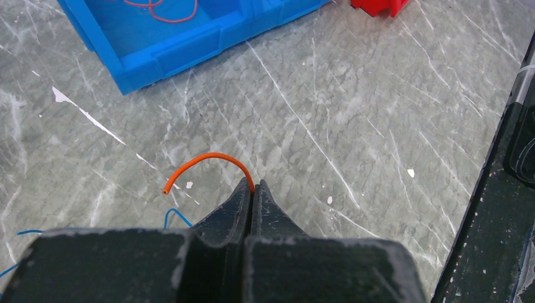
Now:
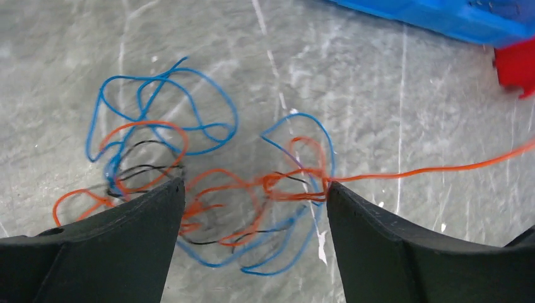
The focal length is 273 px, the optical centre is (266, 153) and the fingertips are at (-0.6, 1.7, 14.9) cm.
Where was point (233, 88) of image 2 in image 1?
[122, 206]
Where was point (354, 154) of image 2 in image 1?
[270, 177]
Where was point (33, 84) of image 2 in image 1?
out of view
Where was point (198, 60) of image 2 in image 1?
[80, 207]
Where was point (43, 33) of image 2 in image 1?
out of view
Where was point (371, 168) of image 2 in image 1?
[296, 176]
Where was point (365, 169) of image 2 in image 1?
[291, 181]
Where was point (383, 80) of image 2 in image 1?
[257, 97]
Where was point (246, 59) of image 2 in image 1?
[121, 175]
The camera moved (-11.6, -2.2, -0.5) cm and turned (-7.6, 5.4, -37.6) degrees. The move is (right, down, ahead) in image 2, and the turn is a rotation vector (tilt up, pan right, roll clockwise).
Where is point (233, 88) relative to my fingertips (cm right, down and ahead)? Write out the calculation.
Same point in image 1: (122, 206)
Lens distortion: small
Corrected for the turn = (122, 206) rotated by (7.6, -5.4, 37.6) degrees = (97, 61)
Shift in x = 97 - 233 = -136 px
Pixels from centre = 97 - 266 = -169 px
Depth = (focal length * move right - pixels from centre * move ahead) / shift = (273 * (-11.6) - (-169) * (-0.5)) / (-136) = (-3166.8 - 84.5) / (-136) = -3251.3 / (-136) = 23.9 cm
Right of the camera = (x - centre x) * depth / focal length = (233 - 266) * 23.9 / 273 = -2.9 cm
Down from the camera = (y - centre y) * depth / focal length = (88 - 153) * 23.9 / 273 = -5.7 cm
Offset = (right, down, depth) - fingertips = (-2.9, -5.7, 23.9) - (-0.6, 1.7, 14.9) = (-2.3, -7.4, 9.0) cm
Would closing now pinch that exact spot? no
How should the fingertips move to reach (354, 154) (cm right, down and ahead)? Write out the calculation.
Same point in image 1: (270, 177)
Lens distortion: small
Corrected for the turn = (270, 177) rotated by (7.6, -5.4, 37.6) degrees = (242, 133)
Shift in x = 242 - 354 = -112 px
Pixels from centre = 242 - 266 = -24 px
Depth = (focal length * move right - pixels from centre * move ahead) / shift = (273 * (-11.6) - (-24) * (-0.5)) / (-112) = (-3166.8 - 12) / (-112) = -3178.8 / (-112) = 28.4 cm
Right of the camera = (x - centre x) * depth / focal length = (354 - 266) * 28.4 / 273 = 9.2 cm
Down from the camera = (y - centre y) * depth / focal length = (154 - 153) * 28.4 / 273 = 0.1 cm
Offset = (right, down, depth) - fingertips = (9.2, 0.1, 28.4) - (-0.6, 1.7, 14.9) = (9.8, -1.6, 13.5) cm
Would closing now pinch that exact spot? no
